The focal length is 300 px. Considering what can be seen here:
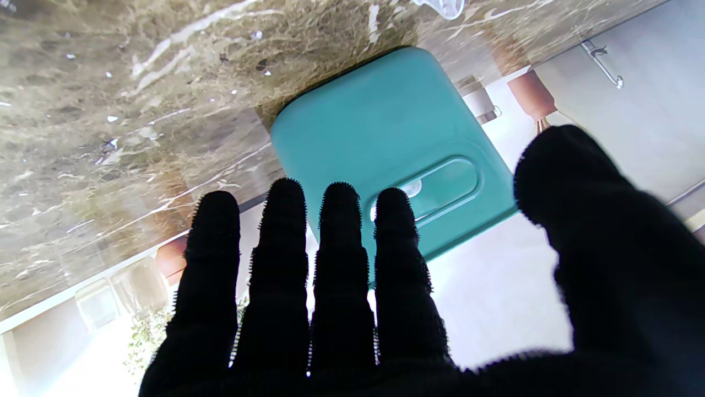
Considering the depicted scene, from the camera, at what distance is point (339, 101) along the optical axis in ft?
0.70

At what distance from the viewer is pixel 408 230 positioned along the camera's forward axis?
0.11 m

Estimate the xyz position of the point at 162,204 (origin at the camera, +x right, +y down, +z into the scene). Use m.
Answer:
(-0.186, 0.008, 0.311)

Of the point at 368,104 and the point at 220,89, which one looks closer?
the point at 220,89

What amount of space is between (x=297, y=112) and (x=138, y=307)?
1.667ft

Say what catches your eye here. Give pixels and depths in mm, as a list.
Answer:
- container wall (397, 122): 211 mm

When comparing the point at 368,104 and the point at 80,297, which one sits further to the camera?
the point at 80,297

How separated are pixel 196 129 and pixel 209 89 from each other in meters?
0.04

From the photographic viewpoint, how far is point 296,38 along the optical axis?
163 mm

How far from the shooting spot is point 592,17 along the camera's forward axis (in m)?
0.44

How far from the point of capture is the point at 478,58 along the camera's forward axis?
36.2 cm

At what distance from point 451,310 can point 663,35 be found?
0.79m

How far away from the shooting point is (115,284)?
0.52m

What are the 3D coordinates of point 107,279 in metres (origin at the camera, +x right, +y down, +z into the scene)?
(-0.411, 0.143, 0.521)

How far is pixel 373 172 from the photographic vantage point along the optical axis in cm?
20.2

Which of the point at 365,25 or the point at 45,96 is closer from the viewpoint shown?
the point at 45,96

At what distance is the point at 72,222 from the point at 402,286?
0.29 meters

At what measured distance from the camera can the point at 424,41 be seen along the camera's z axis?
24.5 centimetres
